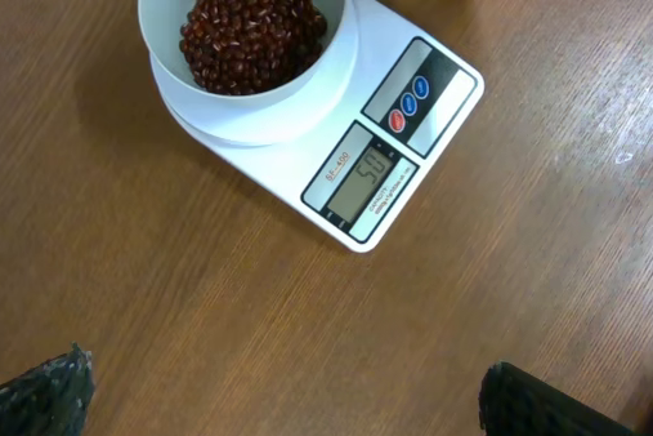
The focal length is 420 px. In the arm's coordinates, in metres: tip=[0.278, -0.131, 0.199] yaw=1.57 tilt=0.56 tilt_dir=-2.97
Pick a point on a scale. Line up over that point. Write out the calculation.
Scale: pixel (339, 147)
Going straight down, the gripper lands at: (321, 307)
Gap right in the picture ≈ 0.012 m
Gap up in the picture ≈ 0.111 m
Picture right, in the arm's axes = (cos(yaw), sin(yaw)) = (cos(1.57), sin(1.57)) = (0.001, 1.000)
Picture up, in the arm's axes = (-sin(yaw), cos(yaw)) = (-1.000, 0.001)
Move = gap right × picture right + gap up × picture up = 0.012 × (0.001, 1.000) + 0.111 × (-1.000, 0.001) = (-0.111, 0.012) m
New position = tip + move = (0.278, -0.131) + (-0.111, 0.012) = (0.167, -0.119) m
Distance to move = √((-0.111)² + 0.012²) = 0.112 m
Lined up before the move (within 0.02 m)? 0.112 ≥ 0.02, so no
